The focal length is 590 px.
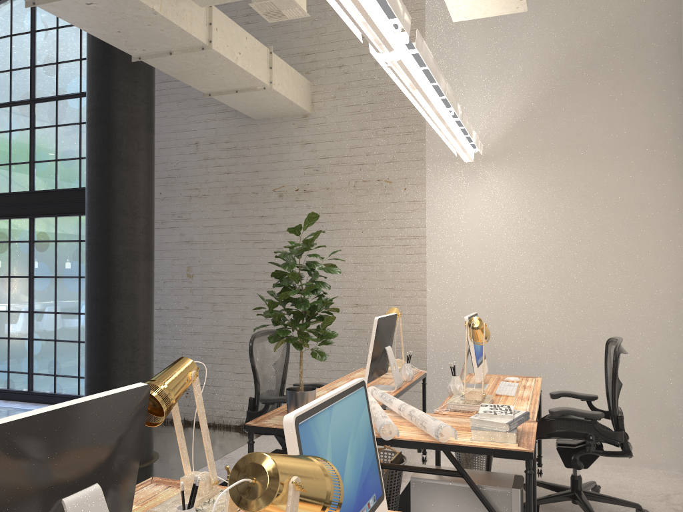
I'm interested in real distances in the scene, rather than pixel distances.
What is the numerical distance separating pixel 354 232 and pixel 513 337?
1656 mm

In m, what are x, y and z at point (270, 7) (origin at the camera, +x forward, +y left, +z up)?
(3.19, 0.38, 1.39)

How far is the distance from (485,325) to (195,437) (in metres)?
3.25

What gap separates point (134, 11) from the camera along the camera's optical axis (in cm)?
338

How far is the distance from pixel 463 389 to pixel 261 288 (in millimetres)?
2642

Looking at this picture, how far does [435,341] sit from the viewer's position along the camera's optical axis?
5.11 m

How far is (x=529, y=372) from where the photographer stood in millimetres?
4845

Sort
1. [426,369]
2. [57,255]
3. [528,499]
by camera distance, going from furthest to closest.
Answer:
[57,255] → [426,369] → [528,499]

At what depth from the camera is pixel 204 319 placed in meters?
5.91

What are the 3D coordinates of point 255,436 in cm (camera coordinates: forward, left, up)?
(550, 80, -159)

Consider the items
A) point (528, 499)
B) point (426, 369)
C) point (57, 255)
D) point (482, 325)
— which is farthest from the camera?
point (57, 255)

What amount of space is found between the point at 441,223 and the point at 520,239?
67 cm

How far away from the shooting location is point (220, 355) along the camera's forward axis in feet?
19.1

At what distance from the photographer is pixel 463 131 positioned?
4.05 meters

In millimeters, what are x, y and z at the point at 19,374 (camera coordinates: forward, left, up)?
(7146, 3889, -1320)

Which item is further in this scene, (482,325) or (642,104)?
(642,104)

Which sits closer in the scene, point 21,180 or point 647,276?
point 647,276

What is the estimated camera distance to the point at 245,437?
215 inches

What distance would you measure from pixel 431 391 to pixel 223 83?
3081 millimetres

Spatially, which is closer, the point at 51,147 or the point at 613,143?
the point at 613,143

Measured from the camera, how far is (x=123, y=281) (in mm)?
4595

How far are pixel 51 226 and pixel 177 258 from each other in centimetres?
206

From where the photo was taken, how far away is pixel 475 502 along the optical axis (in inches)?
113
